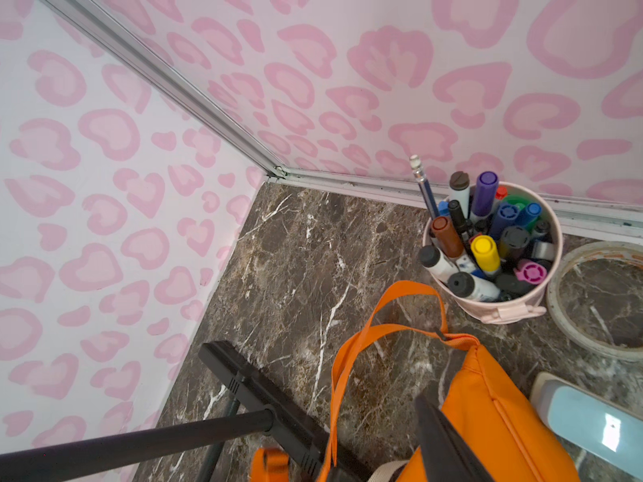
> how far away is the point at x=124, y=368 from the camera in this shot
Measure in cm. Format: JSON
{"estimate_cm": 53.4}
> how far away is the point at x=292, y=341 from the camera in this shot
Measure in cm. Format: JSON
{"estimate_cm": 41.0}
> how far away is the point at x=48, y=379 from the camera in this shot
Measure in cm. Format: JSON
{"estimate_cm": 46.7}
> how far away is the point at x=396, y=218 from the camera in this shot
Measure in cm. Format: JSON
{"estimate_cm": 38.0}
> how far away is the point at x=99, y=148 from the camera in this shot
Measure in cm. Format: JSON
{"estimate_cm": 46.7}
